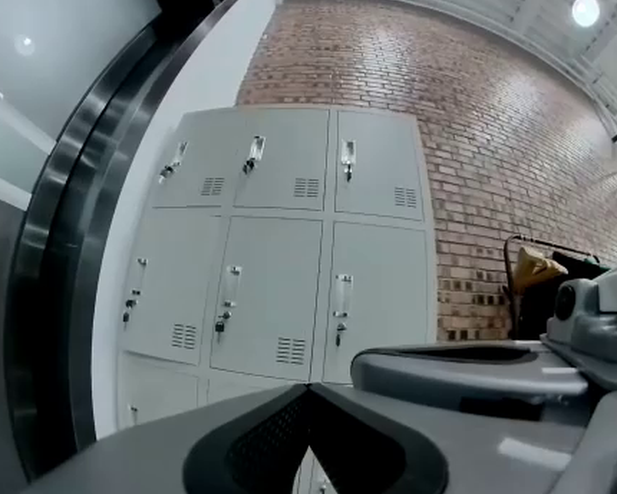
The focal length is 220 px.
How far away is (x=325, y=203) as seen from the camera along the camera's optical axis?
0.613 meters

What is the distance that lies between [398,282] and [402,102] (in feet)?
4.670

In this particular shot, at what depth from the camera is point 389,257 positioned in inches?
21.95

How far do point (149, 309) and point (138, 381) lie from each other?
217 millimetres

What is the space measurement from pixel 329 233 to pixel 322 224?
0.031 metres

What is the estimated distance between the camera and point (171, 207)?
62.0cm

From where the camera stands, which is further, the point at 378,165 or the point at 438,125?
the point at 438,125

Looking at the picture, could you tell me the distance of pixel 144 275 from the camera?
54.1 cm

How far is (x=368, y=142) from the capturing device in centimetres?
68.7

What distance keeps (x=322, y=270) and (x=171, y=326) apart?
17.16 inches

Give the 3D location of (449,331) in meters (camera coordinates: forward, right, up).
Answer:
(0.872, 0.677, -0.376)

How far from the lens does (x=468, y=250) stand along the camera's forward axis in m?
1.003

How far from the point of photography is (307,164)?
0.658 m

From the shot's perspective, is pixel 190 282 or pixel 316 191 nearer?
pixel 190 282

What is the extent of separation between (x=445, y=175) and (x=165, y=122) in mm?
1394

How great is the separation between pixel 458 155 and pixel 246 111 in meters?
1.249

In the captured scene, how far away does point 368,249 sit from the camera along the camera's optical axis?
0.566 meters

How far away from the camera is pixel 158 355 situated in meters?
0.468

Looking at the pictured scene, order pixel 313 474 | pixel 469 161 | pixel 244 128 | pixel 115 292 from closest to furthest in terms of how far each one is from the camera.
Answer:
pixel 313 474, pixel 115 292, pixel 244 128, pixel 469 161

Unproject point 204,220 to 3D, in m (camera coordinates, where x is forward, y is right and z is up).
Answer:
(0.601, -0.302, 0.084)

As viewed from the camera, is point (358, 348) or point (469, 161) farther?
point (469, 161)

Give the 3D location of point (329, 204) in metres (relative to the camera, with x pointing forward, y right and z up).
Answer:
(0.611, 0.058, 0.120)

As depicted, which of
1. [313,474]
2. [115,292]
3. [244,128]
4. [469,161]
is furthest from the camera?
[469,161]
